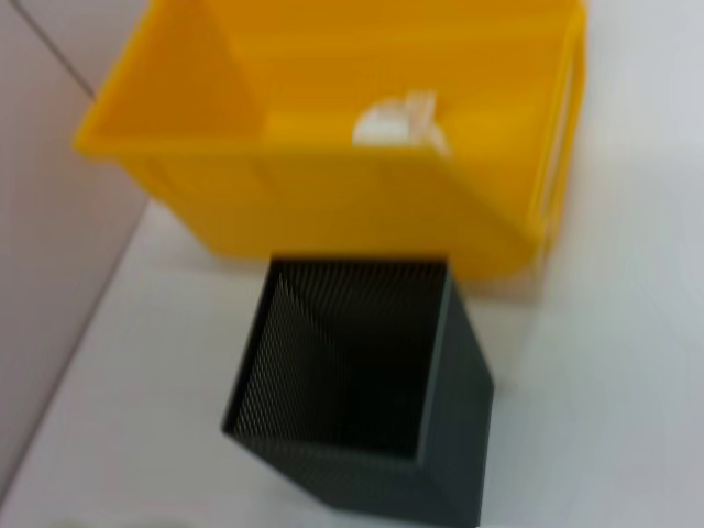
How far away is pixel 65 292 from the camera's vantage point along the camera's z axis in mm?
411

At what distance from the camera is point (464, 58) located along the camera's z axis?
37.5cm

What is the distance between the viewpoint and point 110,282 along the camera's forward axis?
0.443m

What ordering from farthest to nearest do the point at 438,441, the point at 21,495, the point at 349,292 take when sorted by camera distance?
the point at 21,495 → the point at 349,292 → the point at 438,441

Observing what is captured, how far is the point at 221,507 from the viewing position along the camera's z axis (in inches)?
13.30

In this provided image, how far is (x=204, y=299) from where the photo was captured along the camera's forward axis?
41.0cm

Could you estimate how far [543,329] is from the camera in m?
0.330

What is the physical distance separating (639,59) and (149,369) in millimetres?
338

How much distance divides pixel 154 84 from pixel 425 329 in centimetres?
20.0

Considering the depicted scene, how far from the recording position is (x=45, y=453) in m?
0.390

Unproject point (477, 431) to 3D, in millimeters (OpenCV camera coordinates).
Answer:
(57, 71, 291)

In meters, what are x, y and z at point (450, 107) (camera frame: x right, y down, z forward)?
(0.064, -0.097, 0.408)

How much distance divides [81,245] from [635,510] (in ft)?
1.103

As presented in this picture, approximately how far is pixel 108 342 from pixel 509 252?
0.253 m

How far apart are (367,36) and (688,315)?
0.730 feet

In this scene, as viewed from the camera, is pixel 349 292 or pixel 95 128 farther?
pixel 95 128

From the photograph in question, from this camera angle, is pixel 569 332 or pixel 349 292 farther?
pixel 569 332

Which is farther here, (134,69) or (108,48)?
(108,48)

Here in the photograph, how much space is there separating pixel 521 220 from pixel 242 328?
0.592 feet

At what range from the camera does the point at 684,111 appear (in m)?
0.365

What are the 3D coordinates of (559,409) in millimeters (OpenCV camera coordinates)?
(98, 65, 308)

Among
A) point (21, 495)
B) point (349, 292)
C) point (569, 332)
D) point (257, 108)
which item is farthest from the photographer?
point (257, 108)

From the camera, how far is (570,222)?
35.5 centimetres
